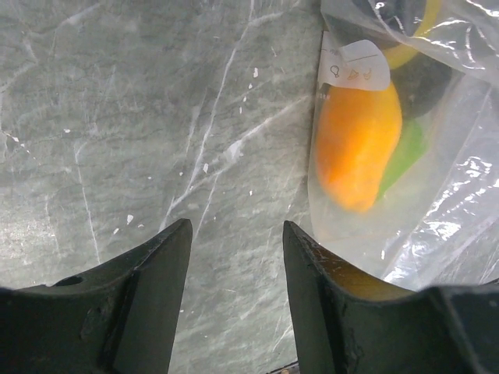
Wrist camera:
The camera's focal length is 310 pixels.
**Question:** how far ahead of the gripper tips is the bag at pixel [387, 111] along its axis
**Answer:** about 4.6 inches

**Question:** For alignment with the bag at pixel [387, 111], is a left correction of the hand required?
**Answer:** no

